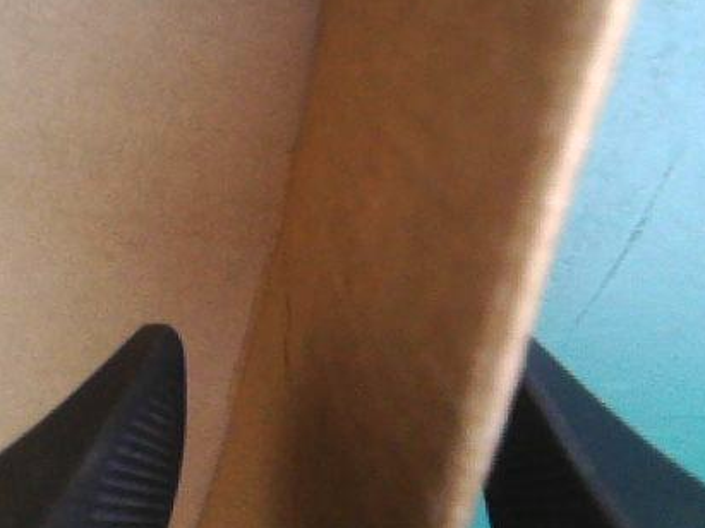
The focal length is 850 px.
Weighing the point at (331, 19) against the point at (108, 366) for camera distance, the nearer is the point at (108, 366).
Measured point to point, the point at (331, 19) and the point at (702, 62) are 0.076 metres apart.
The point at (237, 419) lies at roughly 0.174 metres from the camera.
